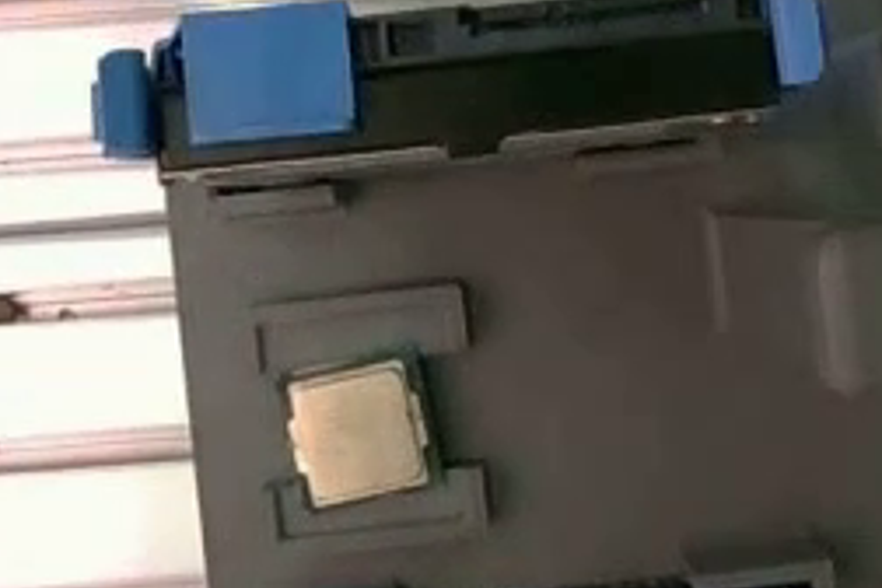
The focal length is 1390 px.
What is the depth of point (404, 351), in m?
0.358
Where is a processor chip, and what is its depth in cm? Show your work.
Location: (355, 414)
Edges: (291, 445), (425, 421)
Size in pixels = sqrt((425 - 291)**2 + (445 - 421)**2) = 136 px
Real size ~ 3.5 cm
Distance from the camera = focal length * real size / size in pixels = 1390 * 3.5 / 136 = 35.8 cm
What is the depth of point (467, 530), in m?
0.357
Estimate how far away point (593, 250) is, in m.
0.369
